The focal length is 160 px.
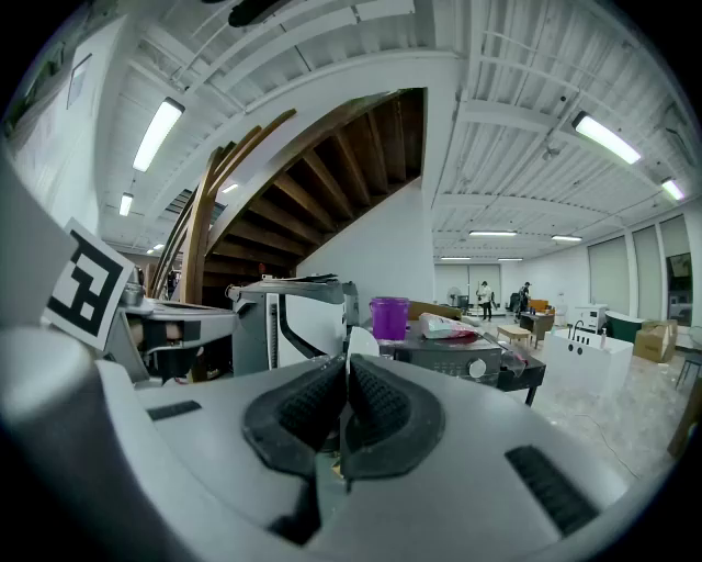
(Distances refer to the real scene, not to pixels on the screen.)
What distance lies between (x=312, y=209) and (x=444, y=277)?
4.563 m

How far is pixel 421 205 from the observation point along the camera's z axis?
1.923m

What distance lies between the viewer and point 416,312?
1436 mm

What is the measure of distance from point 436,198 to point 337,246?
5.300 feet

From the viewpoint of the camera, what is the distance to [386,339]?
622 millimetres

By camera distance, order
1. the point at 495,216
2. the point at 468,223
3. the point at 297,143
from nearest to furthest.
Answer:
the point at 297,143 → the point at 495,216 → the point at 468,223

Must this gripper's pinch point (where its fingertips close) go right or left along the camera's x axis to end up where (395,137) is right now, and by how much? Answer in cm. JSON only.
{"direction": "right", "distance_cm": 41.0}

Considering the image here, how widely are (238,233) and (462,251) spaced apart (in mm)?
4852

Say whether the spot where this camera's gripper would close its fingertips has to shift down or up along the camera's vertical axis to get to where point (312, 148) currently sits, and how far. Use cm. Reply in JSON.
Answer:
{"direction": "up", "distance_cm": 89.9}

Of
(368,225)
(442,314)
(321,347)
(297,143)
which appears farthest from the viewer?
(368,225)

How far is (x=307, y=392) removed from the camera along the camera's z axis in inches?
2.72

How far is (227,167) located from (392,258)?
1938 millimetres

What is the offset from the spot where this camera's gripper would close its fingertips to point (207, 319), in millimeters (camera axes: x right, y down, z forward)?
(-126, -12, 17)

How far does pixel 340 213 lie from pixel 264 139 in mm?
1113

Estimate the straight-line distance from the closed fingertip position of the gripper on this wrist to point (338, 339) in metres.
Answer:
0.843

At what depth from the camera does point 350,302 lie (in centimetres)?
159.6

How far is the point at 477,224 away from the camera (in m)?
3.155

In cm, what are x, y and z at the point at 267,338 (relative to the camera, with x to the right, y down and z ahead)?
(-44.1, 33.2, 79.2)

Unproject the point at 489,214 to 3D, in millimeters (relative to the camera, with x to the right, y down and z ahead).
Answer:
(2821, -1240, 2664)

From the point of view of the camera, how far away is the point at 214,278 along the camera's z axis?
1.499m

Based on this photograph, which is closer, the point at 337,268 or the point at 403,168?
the point at 403,168

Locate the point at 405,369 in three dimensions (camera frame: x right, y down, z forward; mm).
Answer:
(31, 53, 84)

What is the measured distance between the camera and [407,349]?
519mm

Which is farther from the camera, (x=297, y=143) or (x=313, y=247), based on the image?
(x=313, y=247)

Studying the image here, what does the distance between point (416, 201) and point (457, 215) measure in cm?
173.6

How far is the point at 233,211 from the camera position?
106.3cm
